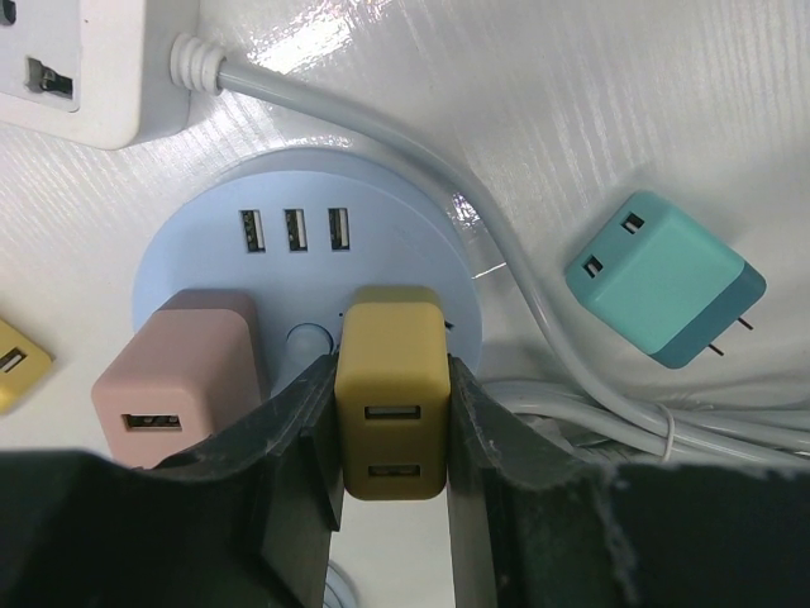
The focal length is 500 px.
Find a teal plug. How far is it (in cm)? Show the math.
Position in the image: (653, 275)
Endpoints: (600, 232), (724, 330)
Size in pixels = sqrt((724 - 600)^2 + (330 - 232)^2) = 158 px
Physical size ≈ 4.9 cm
Distance = focal length * physical size / size in pixels = 500 * 4.9 / 158 = 15.5 cm
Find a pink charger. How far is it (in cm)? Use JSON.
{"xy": [190, 374], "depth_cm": 10.9}
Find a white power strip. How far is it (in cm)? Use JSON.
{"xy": [85, 79], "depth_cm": 11.5}
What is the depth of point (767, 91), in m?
0.145
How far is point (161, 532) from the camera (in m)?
0.049
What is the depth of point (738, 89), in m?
0.145
